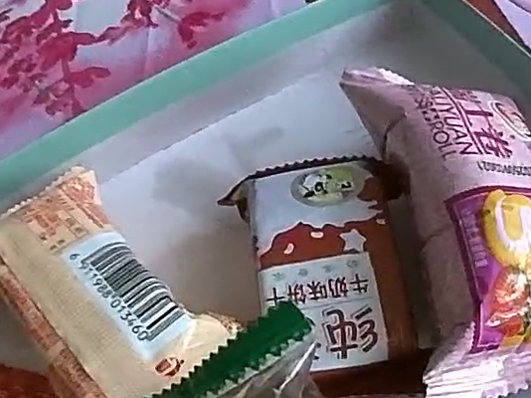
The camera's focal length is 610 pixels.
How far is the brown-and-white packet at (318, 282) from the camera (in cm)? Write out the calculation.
Actual size: about 3.9 cm
Edges: (259, 293), (401, 269)
Size in pixels = sqrt((401 - 259)^2 + (293 - 269)^2) = 144 px
Depth = focal length * actual size / size in pixels = 610 * 3.9 / 144 = 16.5 cm
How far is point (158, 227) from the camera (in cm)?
21.1
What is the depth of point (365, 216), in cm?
16.6
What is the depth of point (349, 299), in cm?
15.7
